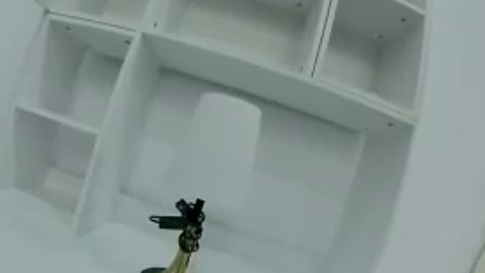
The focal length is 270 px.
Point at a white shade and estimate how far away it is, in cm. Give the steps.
Location: (213, 163)
Edge pixels: (204, 200), (230, 98)
Apparent size = sqrt((230 - 204)^2 + (200 - 98)^2) = 105 px
Real size: about 17.0 cm
Distance = focal length * real size / apparent size = 270 * 17.0 / 105 = 43.7 cm
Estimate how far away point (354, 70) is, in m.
0.829
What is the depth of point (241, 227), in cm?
81.7
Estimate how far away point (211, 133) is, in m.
0.429
